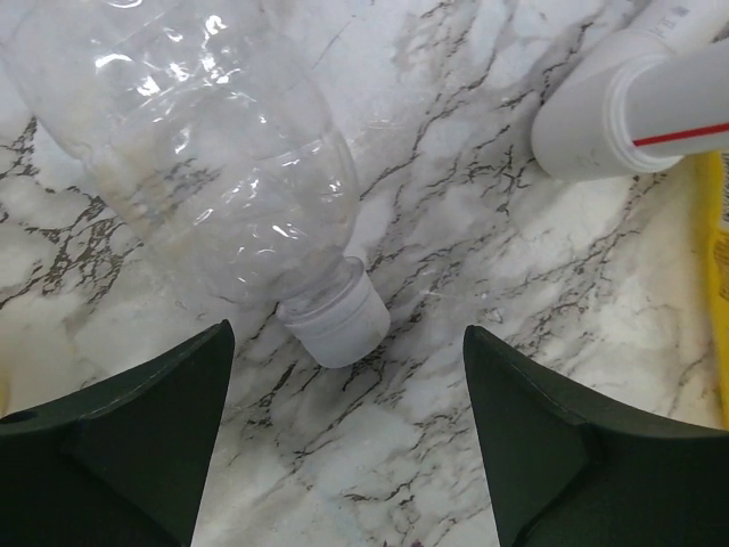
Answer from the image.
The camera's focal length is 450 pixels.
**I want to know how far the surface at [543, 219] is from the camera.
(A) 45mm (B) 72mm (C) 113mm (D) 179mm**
(D)

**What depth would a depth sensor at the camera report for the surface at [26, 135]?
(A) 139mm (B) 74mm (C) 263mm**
(A)

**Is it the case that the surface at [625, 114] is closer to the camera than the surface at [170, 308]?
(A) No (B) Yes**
(B)

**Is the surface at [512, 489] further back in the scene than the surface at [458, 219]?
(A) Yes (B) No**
(B)

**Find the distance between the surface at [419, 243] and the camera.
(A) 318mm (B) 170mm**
(B)

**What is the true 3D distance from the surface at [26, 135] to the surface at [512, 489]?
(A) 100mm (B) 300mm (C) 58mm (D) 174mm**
(D)

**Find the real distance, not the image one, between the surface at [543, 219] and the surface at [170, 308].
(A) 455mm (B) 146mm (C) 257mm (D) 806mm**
(B)

